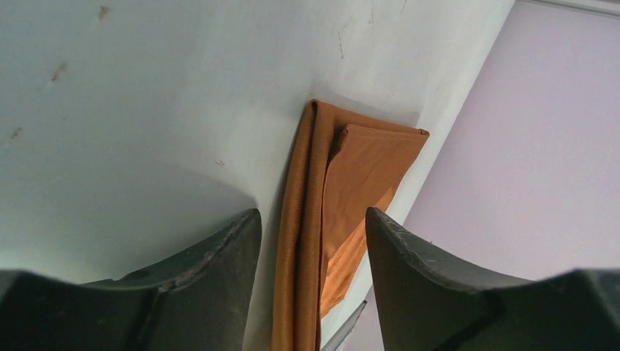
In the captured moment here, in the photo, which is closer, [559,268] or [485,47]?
[485,47]

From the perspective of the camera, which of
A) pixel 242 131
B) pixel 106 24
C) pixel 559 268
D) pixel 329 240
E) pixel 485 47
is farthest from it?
pixel 559 268

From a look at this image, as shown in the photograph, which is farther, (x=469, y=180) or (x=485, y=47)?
(x=469, y=180)

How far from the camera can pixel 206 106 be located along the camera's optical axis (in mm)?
98

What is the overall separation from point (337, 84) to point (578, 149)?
0.596 m

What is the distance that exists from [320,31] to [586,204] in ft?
2.106

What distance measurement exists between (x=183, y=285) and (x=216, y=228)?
69mm

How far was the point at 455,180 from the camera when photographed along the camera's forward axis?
0.645 metres

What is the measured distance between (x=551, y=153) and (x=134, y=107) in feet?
2.235

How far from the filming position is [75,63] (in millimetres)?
65

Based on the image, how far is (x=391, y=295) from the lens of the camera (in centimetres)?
9.2

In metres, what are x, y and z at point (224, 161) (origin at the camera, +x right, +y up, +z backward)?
(-0.032, 0.006, -0.116)

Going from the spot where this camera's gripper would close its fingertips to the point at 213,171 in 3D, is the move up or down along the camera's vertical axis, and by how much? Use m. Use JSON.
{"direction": "up", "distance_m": 0.020}

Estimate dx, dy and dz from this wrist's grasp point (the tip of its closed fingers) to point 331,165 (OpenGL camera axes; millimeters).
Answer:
(12, 24, -21)

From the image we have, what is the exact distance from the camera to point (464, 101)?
0.624 metres

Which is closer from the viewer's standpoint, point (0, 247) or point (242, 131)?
point (0, 247)

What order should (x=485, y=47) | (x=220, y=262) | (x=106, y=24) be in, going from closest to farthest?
(x=106, y=24)
(x=220, y=262)
(x=485, y=47)

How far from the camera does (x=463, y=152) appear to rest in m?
0.633

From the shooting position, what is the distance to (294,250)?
0.169 meters

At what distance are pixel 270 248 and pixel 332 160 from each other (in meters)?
0.061

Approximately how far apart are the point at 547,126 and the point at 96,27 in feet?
2.259

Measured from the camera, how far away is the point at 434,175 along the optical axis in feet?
2.174

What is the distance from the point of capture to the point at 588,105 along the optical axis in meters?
0.534

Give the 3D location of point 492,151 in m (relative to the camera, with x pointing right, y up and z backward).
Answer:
(0.352, 0.049, -0.608)

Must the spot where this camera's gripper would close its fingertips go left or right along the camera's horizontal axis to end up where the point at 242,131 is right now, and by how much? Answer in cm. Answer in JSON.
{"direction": "left", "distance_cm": 2.4}

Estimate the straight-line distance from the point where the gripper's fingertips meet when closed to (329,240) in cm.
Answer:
9.8

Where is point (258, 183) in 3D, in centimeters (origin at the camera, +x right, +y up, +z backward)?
(-2.4, -0.3, -14.1)
